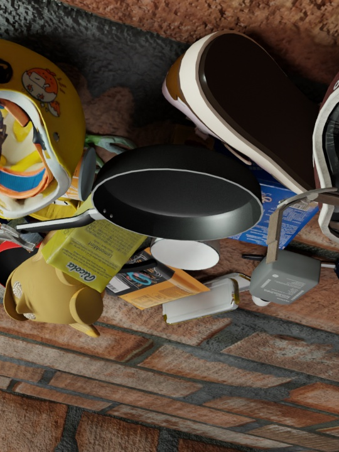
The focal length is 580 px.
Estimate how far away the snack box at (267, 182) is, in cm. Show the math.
Endpoints: (172, 138), (305, 225)
Physical size ≈ 21.7 cm
Size in pixels = sqrt((305 - 172)^2 + (225 - 138)^2) = 159 px
Depth = focal length * physical size / size in pixels = 580 * 21.7 / 159 = 79.2 cm
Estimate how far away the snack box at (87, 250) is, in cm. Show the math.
Endpoints: (51, 232), (120, 269)
Physical size ≈ 12.0 cm
Size in pixels = sqrt((120 - 51)^2 + (269 - 232)^2) = 78 px
Depth = focal length * physical size / size in pixels = 580 * 12.0 / 78 = 89.2 cm
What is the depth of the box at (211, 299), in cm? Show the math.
Endpoints: (162, 313), (250, 283)
Physical size ≈ 18.6 cm
Size in pixels = sqrt((250 - 162)^2 + (313 - 283)^2) = 93 px
Depth = focal length * physical size / size in pixels = 580 * 18.6 / 93 = 116.0 cm
